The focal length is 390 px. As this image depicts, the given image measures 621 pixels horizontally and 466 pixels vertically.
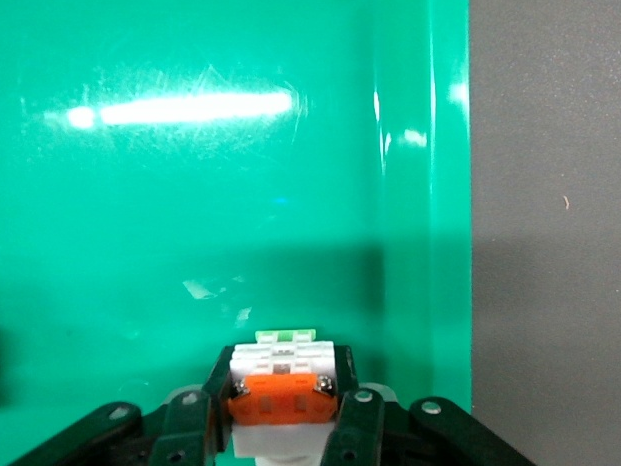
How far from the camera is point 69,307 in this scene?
0.156 m

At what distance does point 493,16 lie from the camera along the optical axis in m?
0.150

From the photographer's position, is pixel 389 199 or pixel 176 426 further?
pixel 389 199

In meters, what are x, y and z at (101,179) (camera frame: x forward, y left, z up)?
(0.151, 0.082, 0.021)

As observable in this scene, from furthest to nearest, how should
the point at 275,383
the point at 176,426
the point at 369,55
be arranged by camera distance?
the point at 369,55
the point at 275,383
the point at 176,426

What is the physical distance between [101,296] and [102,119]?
0.230 feet

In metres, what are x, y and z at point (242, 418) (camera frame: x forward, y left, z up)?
(0.130, 0.023, -0.063)

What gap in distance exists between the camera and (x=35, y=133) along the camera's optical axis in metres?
0.149

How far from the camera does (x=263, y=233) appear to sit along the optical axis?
0.156m

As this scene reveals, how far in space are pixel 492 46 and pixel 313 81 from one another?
0.236 ft

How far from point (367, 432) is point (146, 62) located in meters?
0.147

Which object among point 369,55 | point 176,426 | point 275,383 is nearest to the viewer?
point 176,426

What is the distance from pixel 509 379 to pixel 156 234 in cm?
16.2

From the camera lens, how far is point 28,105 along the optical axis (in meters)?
0.147

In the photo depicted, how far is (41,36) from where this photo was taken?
14.5 centimetres

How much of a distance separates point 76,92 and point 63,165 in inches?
1.11

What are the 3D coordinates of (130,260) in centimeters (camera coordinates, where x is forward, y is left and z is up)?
(15.5, 7.2, -1.1)

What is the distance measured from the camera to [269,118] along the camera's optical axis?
0.496ft

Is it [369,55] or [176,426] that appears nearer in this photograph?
[176,426]

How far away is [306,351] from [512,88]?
0.427 feet

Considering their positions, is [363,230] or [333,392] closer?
[333,392]

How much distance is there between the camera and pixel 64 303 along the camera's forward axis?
0.512ft

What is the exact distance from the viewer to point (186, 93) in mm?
149
